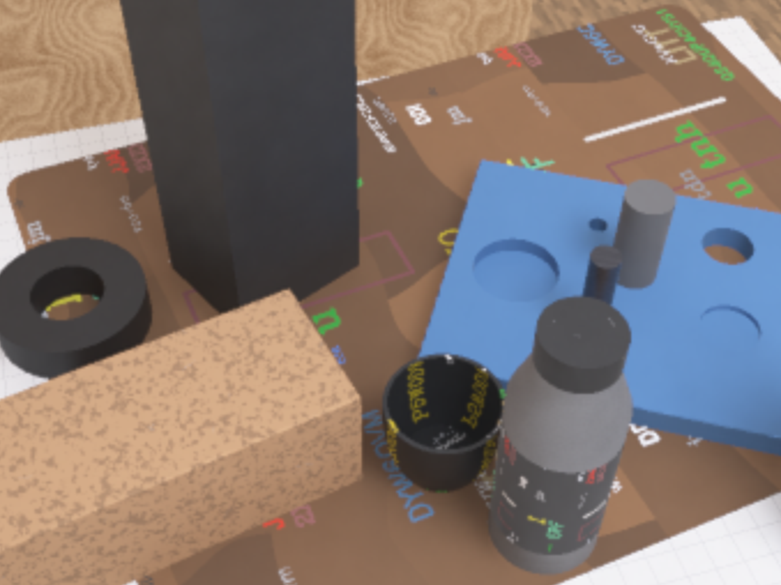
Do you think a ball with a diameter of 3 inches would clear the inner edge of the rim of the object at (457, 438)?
no
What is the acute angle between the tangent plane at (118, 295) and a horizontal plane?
about 0°
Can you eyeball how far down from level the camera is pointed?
about 48°
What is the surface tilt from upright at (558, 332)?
about 90°
